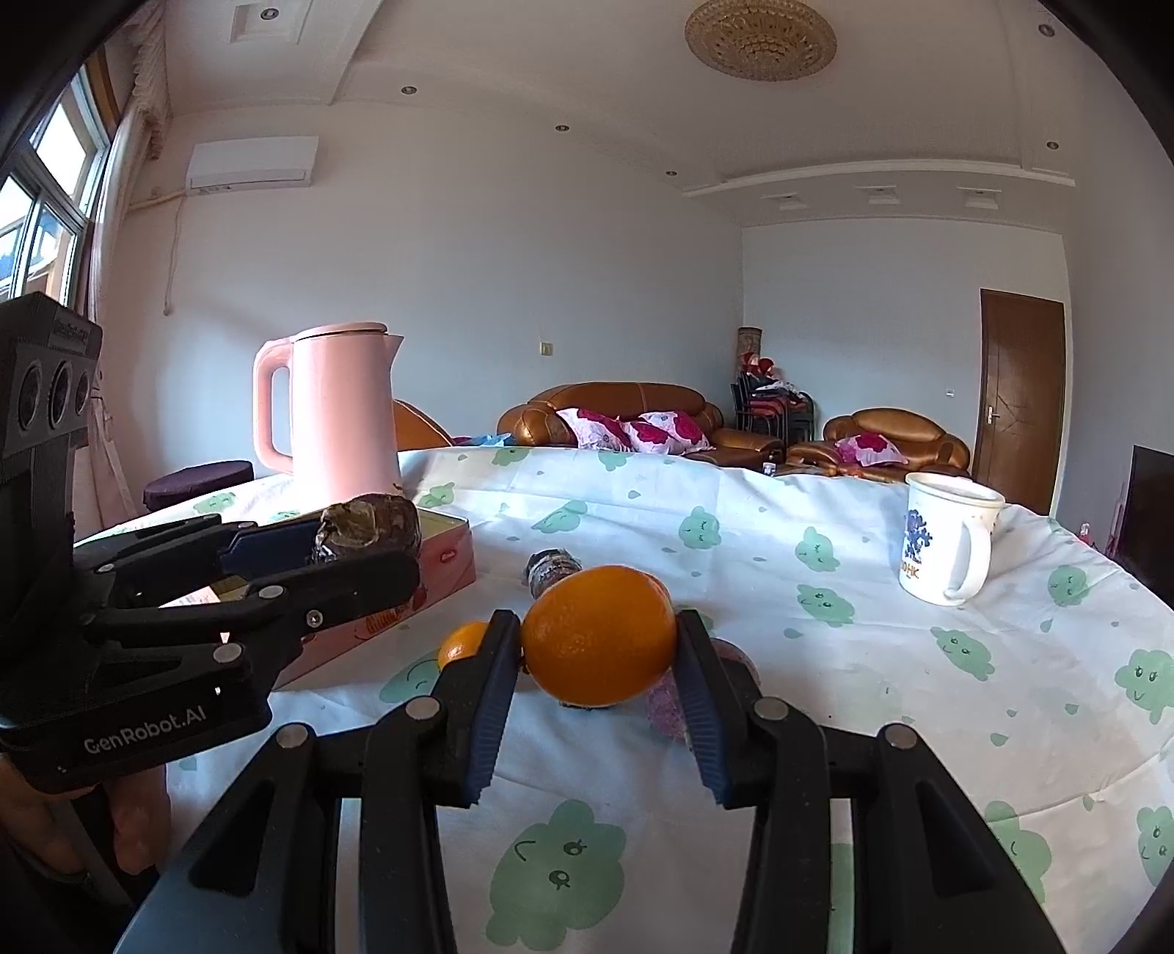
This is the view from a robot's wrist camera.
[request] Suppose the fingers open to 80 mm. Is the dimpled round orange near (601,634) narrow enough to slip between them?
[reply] yes
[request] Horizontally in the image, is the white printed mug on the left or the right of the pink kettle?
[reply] right
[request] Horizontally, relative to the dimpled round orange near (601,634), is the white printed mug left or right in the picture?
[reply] right
